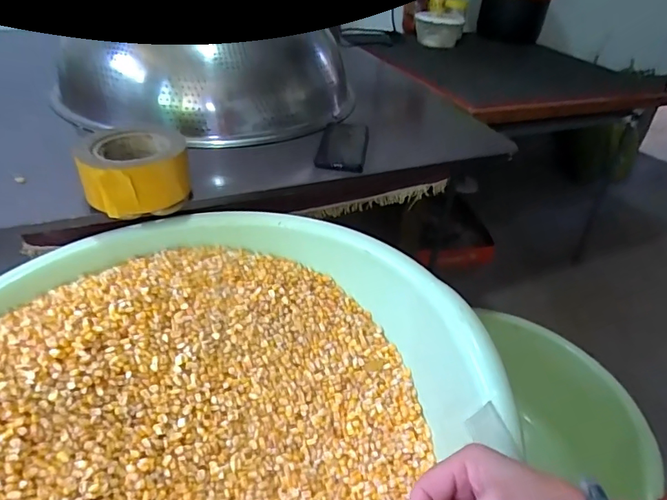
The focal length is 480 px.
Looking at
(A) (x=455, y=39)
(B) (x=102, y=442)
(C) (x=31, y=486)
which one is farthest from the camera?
(A) (x=455, y=39)

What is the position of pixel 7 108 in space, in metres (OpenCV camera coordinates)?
(-0.532, -0.232, 0.822)

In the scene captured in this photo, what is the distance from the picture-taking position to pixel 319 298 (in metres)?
0.630

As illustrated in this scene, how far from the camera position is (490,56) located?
152.7cm

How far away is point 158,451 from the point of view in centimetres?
49.8

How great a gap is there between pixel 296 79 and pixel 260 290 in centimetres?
47.3

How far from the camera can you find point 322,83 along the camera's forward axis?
0.924 meters

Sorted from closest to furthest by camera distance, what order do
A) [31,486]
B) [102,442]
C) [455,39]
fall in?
[31,486], [102,442], [455,39]

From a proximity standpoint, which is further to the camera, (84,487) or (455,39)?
(455,39)

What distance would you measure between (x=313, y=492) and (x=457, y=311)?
0.251 m

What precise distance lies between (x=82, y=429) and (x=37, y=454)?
0.040m

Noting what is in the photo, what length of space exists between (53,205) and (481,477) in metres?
0.578

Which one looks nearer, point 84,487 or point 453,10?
point 84,487

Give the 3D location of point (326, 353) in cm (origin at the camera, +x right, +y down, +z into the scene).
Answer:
(-0.9, 13.0, 60.1)

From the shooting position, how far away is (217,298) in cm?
60.2

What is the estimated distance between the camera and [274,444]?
1.790 feet

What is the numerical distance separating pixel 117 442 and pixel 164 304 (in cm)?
15.9

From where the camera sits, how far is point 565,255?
168.4 cm

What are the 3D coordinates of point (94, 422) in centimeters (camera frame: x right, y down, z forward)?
(-23.6, 17.1, 48.7)

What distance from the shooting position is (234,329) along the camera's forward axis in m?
0.589

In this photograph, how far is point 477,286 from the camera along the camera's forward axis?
152.7 cm

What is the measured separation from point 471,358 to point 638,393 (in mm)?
1193

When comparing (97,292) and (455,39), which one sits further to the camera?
(455,39)
